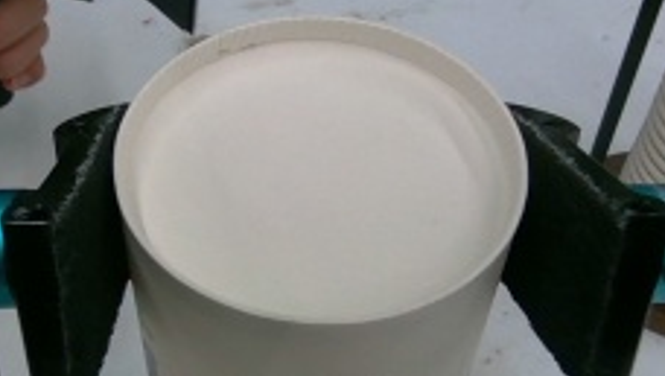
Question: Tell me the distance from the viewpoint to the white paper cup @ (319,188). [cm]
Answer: 8.4 cm

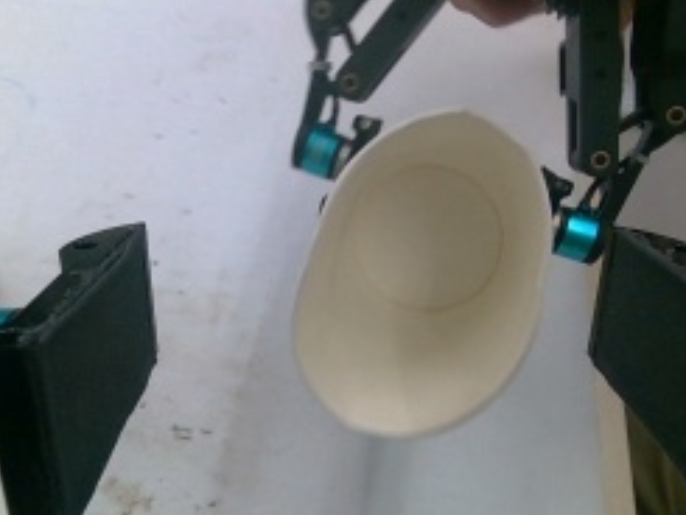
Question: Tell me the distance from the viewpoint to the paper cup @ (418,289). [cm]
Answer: 17.6 cm

